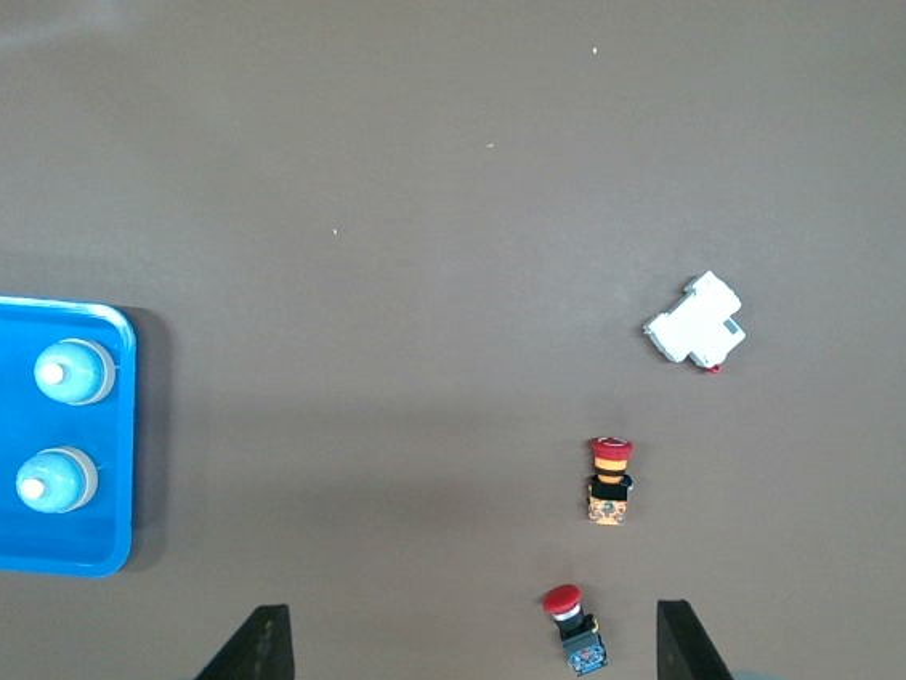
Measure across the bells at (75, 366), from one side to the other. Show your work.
Actual span ~ 6.2 cm
Opposite edges: (75, 339), (75, 404)
Span in the image = 404 - 339 = 65 px
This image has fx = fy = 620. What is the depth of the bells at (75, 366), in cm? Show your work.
Distance from the camera = focal length * actual span / span in the image = 620 * 6.2 / 65 = 59.1 cm
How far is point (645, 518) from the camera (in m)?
0.600
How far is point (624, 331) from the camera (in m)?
0.586
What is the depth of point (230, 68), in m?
0.578
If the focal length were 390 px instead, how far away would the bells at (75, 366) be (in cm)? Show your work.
Distance from the camera = focal length * actual span / span in the image = 390 * 6.2 / 65 = 37.2 cm
